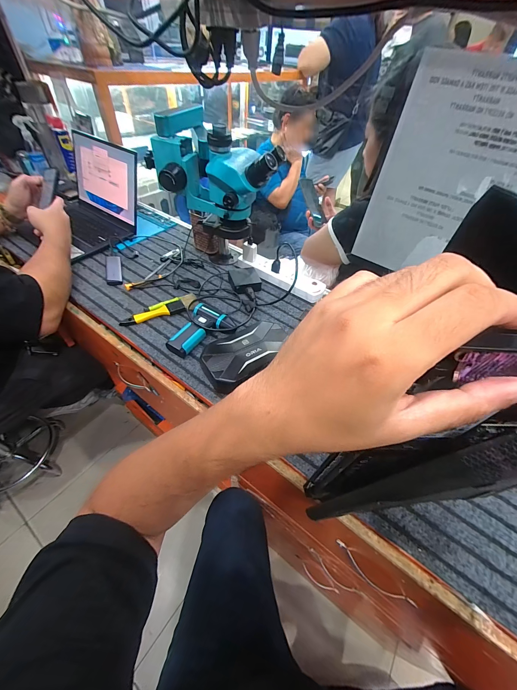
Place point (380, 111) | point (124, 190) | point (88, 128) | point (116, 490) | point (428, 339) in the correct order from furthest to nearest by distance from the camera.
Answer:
point (88, 128), point (124, 190), point (380, 111), point (116, 490), point (428, 339)

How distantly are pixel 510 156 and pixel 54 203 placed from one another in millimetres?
1014

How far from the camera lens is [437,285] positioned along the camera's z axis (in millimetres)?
116

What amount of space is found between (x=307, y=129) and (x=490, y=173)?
1.730 metres

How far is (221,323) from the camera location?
597 mm

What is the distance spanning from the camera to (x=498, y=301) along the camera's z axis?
0.106 meters

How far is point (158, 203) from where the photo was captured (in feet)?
4.148

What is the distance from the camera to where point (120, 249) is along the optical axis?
805mm

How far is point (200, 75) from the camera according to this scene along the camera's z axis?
0.406 metres

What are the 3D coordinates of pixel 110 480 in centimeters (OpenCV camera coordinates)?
(-13.9, 12.8, 25.1)

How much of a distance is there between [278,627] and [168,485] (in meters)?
0.543

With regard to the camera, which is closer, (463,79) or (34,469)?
(463,79)

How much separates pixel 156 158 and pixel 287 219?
112.2 centimetres

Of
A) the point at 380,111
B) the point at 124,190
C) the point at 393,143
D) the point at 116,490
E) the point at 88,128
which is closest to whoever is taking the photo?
the point at 116,490

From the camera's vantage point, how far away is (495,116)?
38.7cm

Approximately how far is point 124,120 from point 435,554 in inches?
88.04

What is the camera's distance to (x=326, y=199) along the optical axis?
89.9 centimetres

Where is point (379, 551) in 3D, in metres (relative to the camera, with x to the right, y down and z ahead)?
(0.169, 0.289, 0.374)

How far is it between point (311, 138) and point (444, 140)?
1.700 meters

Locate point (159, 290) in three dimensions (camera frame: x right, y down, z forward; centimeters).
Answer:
(-26.2, -14.5, 70.9)

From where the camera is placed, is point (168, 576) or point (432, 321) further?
point (168, 576)

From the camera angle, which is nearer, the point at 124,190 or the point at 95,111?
the point at 124,190

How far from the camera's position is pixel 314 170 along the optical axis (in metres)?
1.935
